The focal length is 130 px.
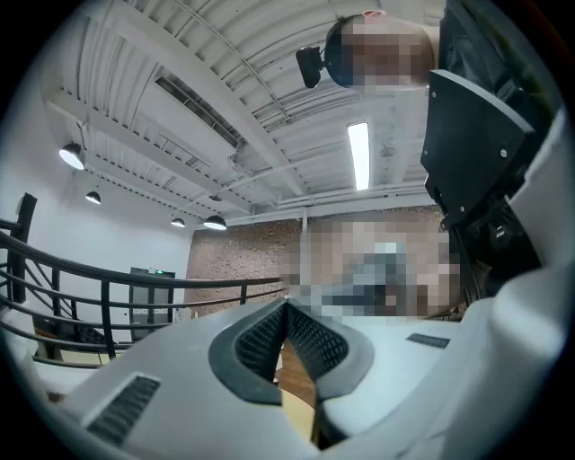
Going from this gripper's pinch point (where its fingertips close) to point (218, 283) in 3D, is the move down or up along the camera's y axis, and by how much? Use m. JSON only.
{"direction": "down", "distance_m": 0.782}

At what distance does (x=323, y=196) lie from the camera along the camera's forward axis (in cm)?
414.3

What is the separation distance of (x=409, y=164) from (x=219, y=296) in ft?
28.529

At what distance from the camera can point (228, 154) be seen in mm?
2598

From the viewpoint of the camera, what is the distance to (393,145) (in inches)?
73.88

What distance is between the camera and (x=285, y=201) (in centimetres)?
468.9

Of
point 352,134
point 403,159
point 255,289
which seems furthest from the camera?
point 255,289

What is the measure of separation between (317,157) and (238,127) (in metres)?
1.697

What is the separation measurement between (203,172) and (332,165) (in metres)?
3.980

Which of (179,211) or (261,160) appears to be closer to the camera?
(261,160)

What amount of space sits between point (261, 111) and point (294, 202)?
2977 millimetres

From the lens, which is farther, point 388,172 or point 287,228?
point 287,228

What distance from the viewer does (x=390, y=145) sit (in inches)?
72.86

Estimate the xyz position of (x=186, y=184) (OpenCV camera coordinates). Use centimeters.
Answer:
(-402.2, -169.5, 437.5)

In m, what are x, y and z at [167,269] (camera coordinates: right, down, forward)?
(-6.802, 2.263, 5.845)

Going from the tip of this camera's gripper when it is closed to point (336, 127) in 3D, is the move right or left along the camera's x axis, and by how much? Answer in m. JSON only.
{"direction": "right", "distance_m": 0.939}

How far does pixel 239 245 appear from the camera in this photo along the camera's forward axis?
5951 mm

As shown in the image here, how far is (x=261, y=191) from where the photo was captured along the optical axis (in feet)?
14.309

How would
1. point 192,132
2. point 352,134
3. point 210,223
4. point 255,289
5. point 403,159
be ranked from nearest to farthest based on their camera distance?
point 352,134 → point 192,132 → point 403,159 → point 210,223 → point 255,289

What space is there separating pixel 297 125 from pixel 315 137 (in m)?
0.501

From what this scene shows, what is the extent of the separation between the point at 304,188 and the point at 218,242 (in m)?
5.190

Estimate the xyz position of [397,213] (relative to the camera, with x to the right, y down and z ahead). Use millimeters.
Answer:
(3372, -472, 3624)

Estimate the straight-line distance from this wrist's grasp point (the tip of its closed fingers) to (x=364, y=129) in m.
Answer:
2.288

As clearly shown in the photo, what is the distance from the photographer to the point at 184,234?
6.914 meters

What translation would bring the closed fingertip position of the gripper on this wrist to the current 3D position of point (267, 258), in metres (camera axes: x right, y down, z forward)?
(-0.918, 1.128, 5.111)

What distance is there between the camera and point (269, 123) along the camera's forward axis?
2367mm

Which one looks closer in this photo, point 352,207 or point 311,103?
point 311,103
